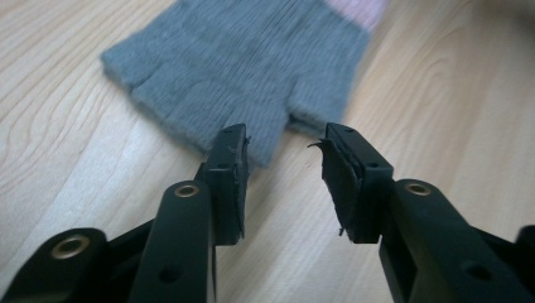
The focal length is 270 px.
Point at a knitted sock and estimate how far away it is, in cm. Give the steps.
Location: (232, 61)
Opposite edges: (120, 83), (351, 83)
Size in pixels = 351 − 120 = 231 px
Actual size ≈ 11.9 cm
Distance from the camera = focal length × actual size / size in pixels = 270 × 11.9 / 231 = 13.9 cm
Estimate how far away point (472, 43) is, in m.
0.205
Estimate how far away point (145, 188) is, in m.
0.126
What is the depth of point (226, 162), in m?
0.080
